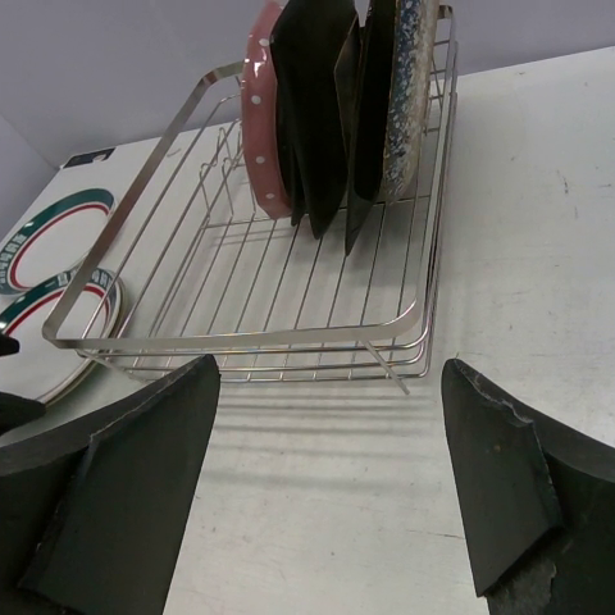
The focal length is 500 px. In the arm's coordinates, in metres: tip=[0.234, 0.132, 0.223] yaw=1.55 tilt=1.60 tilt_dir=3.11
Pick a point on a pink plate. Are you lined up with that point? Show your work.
Pink plate: pixel (256, 76)
Going straight down, the gripper lands at: (461, 559)
Gap right in the image ≈ -0.085 m
Gap up in the image ≈ 0.317 m
Image right, in the arm's axes = (cos(yaw), sin(yaw)) = (cos(1.55), sin(1.55)) = (0.021, 1.000)
Image up, in the arm's axes = (-sin(yaw), cos(yaw)) = (-1.000, 0.021)
Move = gap right × image right + gap up × image up = -0.085 × (0.021, 1.000) + 0.317 × (-1.000, 0.021) = (-0.319, -0.078) m
Target = tip + move = (0.234, 0.132) + (-0.319, -0.078) = (-0.085, 0.054) m
Length of the move = √((-0.319)² + (-0.078)²) = 0.328 m
Lined up (within 0.02 m)? 0.328 ≥ 0.02, so no
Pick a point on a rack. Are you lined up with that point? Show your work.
Rack: pixel (231, 282)
Going straight down, the gripper lands at: (461, 559)
Gap right in the image ≈ -0.202 m
Gap up in the image ≈ 0.286 m
Image right, in the arm's axes = (cos(yaw), sin(yaw)) = (cos(1.55), sin(1.55)) = (0.021, 1.000)
Image up, in the arm's axes = (-sin(yaw), cos(yaw)) = (-1.000, 0.021)
Move = gap right × image right + gap up × image up = -0.202 × (0.021, 1.000) + 0.286 × (-1.000, 0.021) = (-0.290, -0.196) m
Target = tip + move = (0.234, 0.132) + (-0.290, -0.196) = (-0.056, -0.064) m
Length of the move = √((-0.290)² + (-0.196)²) = 0.350 m
Lined up (within 0.02 m)? 0.350 ≥ 0.02, so no
